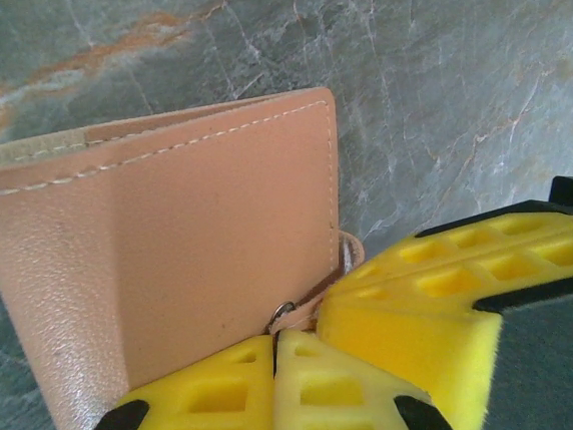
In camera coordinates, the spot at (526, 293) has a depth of 70 millimetres.
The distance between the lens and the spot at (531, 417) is 71 millimetres.
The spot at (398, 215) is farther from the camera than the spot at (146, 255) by 91 millimetres.
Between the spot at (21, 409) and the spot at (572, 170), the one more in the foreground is the spot at (21, 409).
